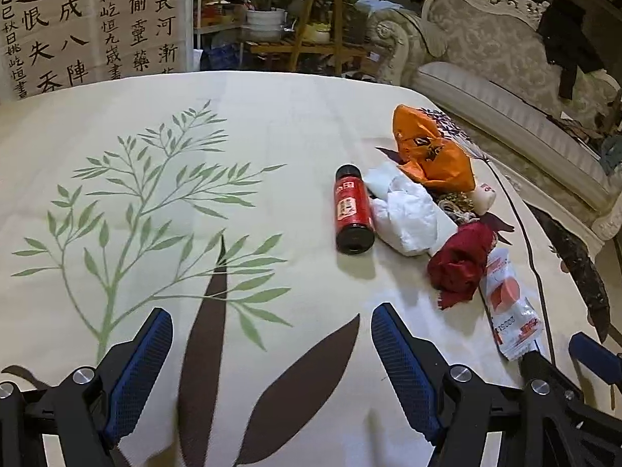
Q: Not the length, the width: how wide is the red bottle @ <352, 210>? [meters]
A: Approximately 0.022 m.
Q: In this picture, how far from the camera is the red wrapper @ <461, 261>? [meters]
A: Close to 0.154 m.
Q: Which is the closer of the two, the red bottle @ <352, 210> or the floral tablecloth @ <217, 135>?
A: That would be the red bottle.
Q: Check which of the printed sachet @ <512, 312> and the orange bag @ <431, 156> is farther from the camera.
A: I think the orange bag.
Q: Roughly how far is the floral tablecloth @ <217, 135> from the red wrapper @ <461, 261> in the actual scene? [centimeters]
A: It's about 22.3 cm.
